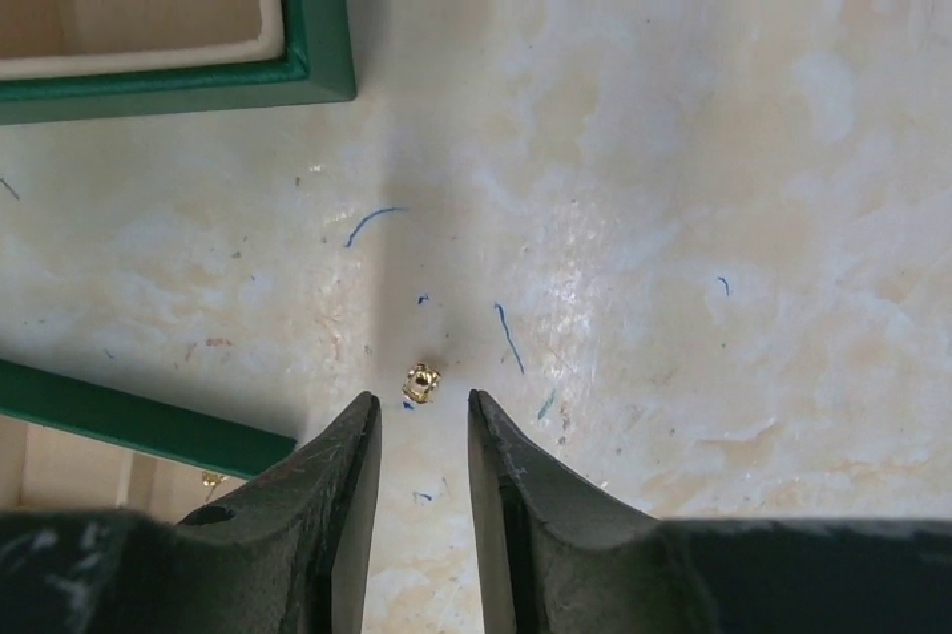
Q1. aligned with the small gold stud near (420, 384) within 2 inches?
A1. yes

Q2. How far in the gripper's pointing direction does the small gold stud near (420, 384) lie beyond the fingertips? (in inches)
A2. Still 0.9 inches.

